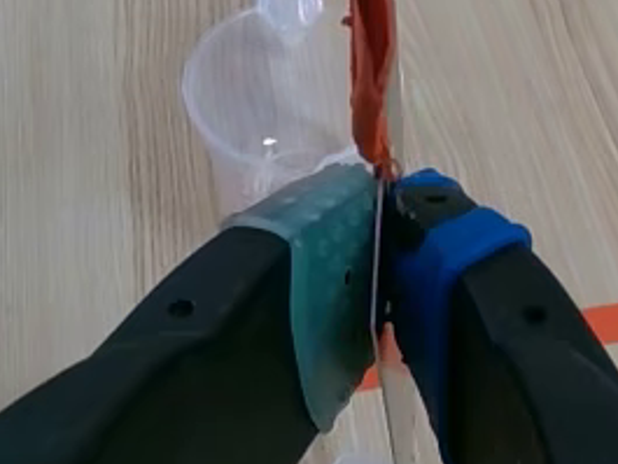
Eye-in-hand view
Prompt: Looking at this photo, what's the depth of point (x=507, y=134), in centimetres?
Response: The depth is 49.3 centimetres.

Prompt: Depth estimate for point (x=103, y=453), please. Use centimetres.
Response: Looks like 7.4 centimetres.

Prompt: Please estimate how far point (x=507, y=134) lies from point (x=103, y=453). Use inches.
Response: Close to 17.5 inches.

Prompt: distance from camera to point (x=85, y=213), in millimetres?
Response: That's 483 millimetres.

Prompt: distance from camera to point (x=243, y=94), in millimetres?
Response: 446 millimetres.

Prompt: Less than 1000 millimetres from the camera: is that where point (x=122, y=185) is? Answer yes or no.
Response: yes

